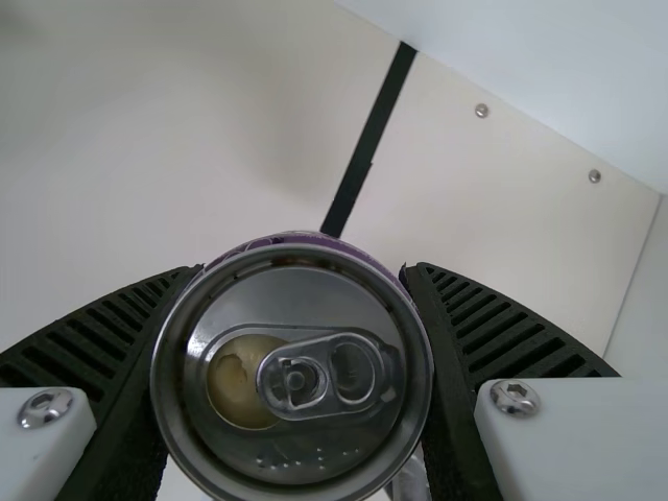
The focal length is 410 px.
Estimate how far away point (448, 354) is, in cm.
8.1
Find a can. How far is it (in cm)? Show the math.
Location: (293, 364)
Edge pixels: (151, 366), (432, 366)
Apparent size = 432 − 151 = 281 px
Physical size ≈ 5.5 cm
Depth = focal length × physical size / apparent size = 410 × 5.5 / 281 = 8.0 cm
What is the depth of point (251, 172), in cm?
34.0
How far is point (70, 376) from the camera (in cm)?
7.5
